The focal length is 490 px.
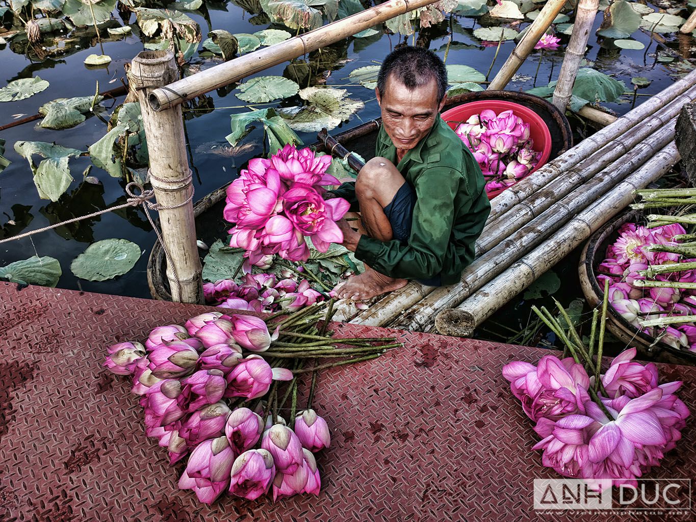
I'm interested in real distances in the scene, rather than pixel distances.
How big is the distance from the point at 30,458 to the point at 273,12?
4.40m

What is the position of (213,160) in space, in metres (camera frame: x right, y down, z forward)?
(-0.99, -0.74, 3.61)

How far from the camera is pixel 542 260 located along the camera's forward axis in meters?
2.19

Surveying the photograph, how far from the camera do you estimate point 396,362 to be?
5.07 feet

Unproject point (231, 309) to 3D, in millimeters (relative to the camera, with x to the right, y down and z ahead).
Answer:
(-403, 168, 1689)

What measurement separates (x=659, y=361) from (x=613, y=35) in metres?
4.64

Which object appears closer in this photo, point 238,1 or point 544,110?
point 544,110

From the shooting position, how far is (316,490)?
47.2 inches

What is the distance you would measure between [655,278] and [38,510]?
2227 millimetres

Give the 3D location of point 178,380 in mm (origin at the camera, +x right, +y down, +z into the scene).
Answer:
(-436, 307, 1256)

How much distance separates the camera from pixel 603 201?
247 centimetres

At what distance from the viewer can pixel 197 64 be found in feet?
15.8

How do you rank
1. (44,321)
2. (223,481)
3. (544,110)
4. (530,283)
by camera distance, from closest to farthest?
(223,481), (44,321), (530,283), (544,110)

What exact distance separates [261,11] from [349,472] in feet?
18.5

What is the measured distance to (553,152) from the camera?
3.06 metres

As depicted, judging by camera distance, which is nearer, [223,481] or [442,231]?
[223,481]

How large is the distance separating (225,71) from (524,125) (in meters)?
2.15

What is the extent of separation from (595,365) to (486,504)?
1.87 feet

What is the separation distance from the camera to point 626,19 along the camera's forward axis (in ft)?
17.1

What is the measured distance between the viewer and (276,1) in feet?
15.4

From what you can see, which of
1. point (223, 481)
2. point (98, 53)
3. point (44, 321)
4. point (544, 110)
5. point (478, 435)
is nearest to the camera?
point (223, 481)

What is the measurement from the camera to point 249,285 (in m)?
2.25

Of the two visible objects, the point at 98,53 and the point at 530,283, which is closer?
the point at 530,283
